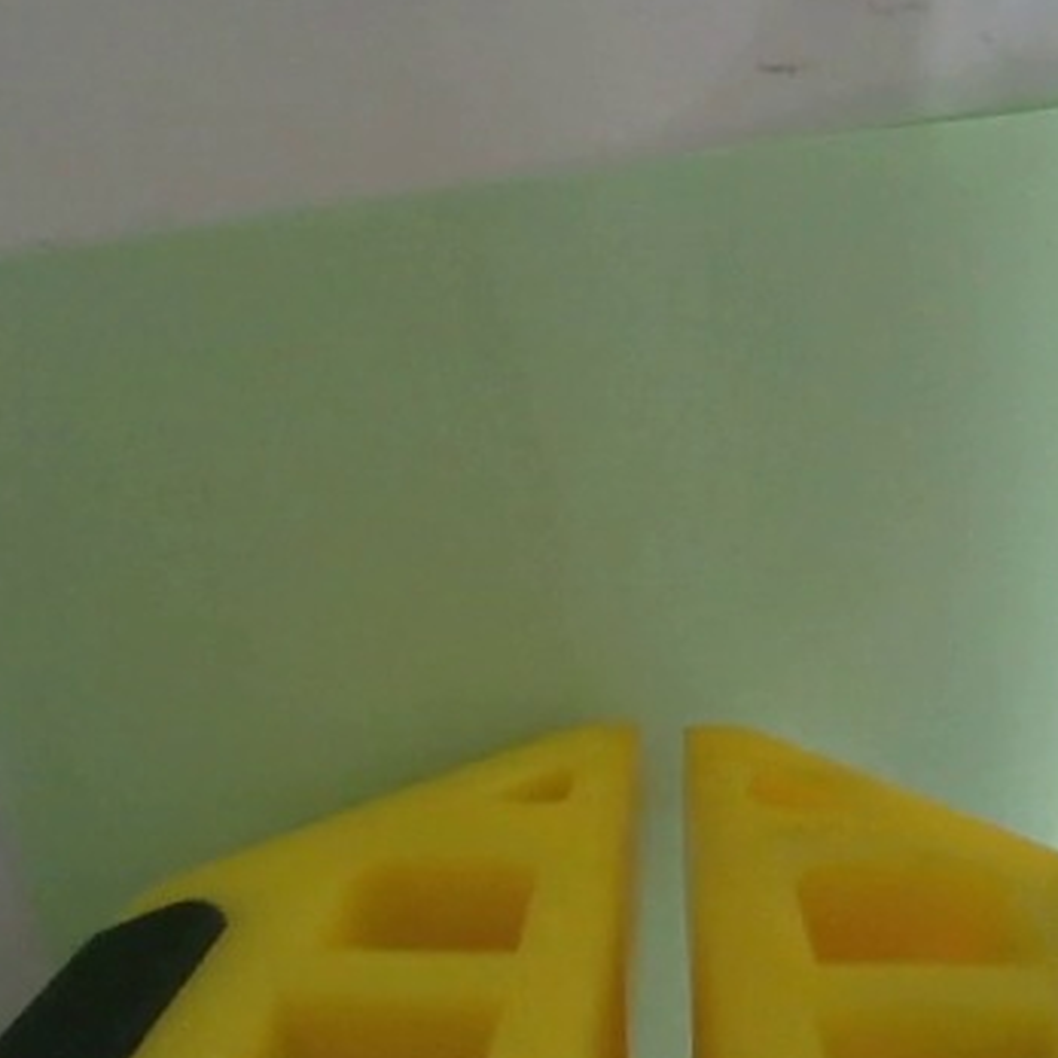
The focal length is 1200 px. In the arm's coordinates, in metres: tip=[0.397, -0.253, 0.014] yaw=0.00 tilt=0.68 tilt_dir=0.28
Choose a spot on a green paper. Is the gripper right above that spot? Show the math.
Green paper: at (312, 510)
Spot straight below the gripper: (650, 776)
Error right in the image ≈ -0.025 m
Error up in the image ≈ 0.030 m
Image right, in the arm's axes = (cos(yaw), sin(yaw)) = (cos(0.00), sin(0.00)) = (1.000, 0.000)
Image up, in the arm's axes = (-sin(yaw), cos(yaw)) = (0.000, 1.000)
Move = error right × image right + error up × image up = -0.025 × (1.000, 0.000) + 0.030 × (0.000, 1.000) = (-0.025, 0.030) m
New position = tip + move = (0.397, -0.253) + (-0.025, 0.030) = (0.372, -0.223) m
Distance to move = √((-0.025)² + 0.030²) = 0.039 m
Lined up (within 0.02 m)? 0.039 ≥ 0.02, so no
